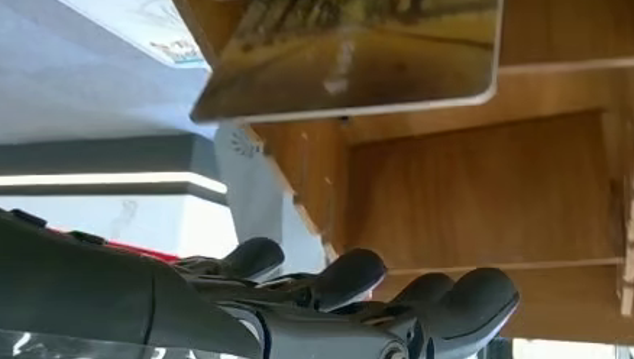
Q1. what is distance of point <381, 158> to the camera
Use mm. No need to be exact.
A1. 245

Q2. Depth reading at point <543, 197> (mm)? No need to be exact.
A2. 210

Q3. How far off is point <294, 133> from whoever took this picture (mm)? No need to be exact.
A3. 200

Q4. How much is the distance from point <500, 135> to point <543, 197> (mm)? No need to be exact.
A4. 28

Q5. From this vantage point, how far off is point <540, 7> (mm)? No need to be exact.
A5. 138

